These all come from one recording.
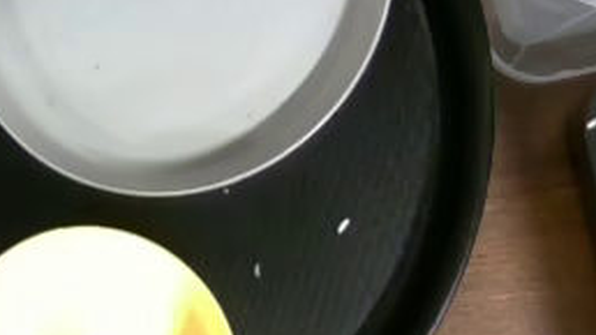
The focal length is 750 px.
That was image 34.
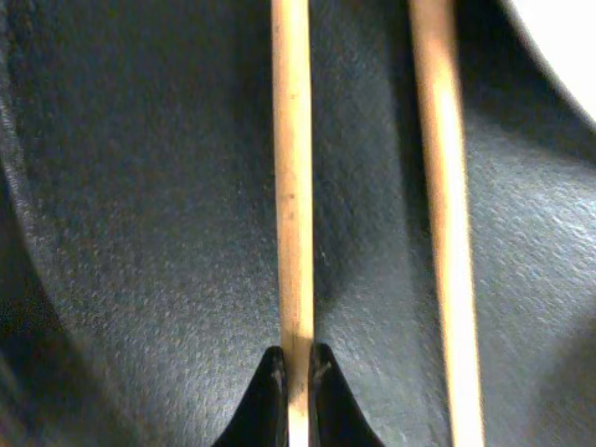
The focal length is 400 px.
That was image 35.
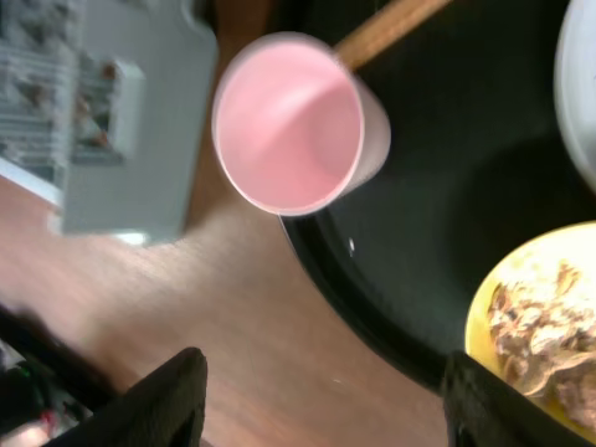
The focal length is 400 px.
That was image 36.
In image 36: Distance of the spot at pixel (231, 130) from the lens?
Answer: 20.3 centimeters
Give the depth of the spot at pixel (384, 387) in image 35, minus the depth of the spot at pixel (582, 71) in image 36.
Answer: -8.2 centimeters
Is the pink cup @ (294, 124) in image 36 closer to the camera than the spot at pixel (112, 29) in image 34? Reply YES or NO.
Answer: YES
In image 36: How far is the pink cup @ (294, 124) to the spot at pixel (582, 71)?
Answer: 14.7 centimeters
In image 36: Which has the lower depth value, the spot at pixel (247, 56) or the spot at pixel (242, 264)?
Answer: the spot at pixel (247, 56)
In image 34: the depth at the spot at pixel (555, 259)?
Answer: 32.5 centimeters
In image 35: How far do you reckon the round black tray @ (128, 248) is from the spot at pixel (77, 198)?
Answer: 1.8 centimeters
